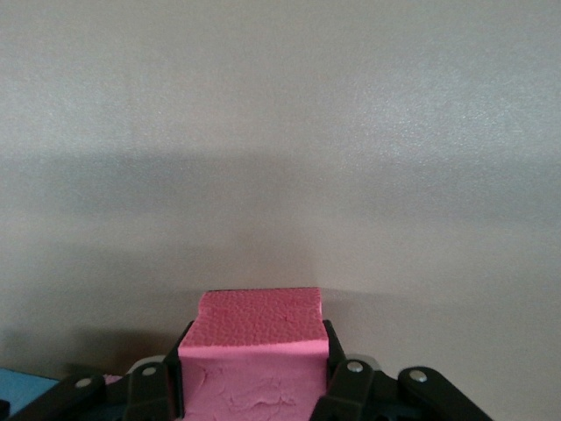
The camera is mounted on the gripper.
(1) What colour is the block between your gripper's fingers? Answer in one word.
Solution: Pink
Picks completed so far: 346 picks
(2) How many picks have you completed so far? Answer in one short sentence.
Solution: I have completed 346 picks so far.
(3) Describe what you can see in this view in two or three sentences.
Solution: A pink block with a textured top sits between the black fingers of my gripper at the bottom of the view. Behind it is a plain, slightly shiny grey surface with soft shadows and bands of light. Part of something blue shows in the lower left corner.
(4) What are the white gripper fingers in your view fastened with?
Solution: The fingers are black, with silver-coloured fasteners.
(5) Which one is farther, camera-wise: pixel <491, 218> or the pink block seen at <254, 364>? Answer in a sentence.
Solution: Out of pixel <491, 218> and the pink block seen at <254, 364>, the one further from the camera is pixel <491, 218>.
